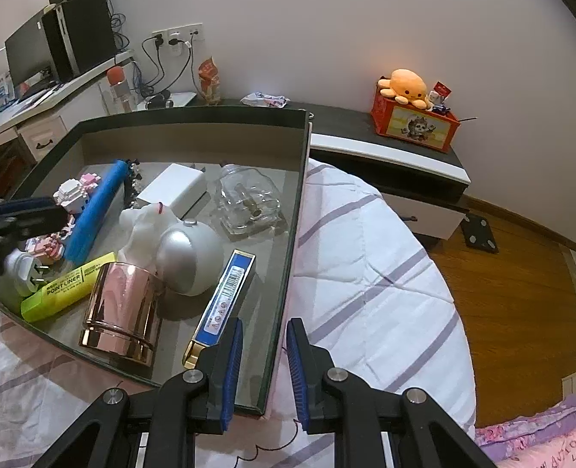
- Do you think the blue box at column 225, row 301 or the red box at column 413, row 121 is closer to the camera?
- The blue box
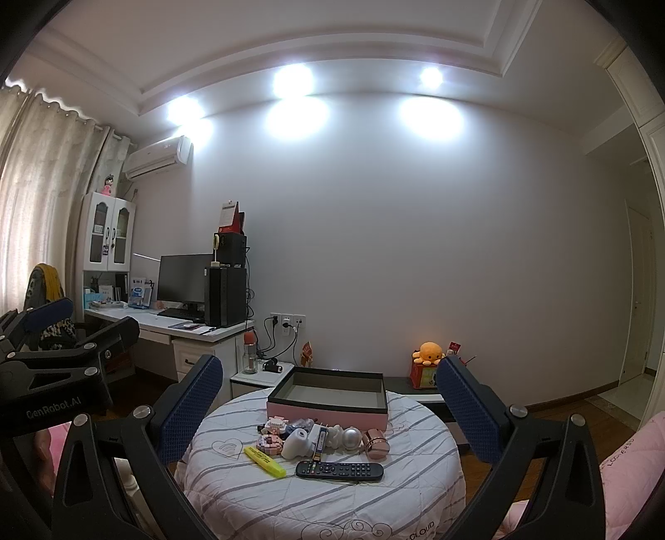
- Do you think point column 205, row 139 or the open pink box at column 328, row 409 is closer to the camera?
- The open pink box at column 328, row 409
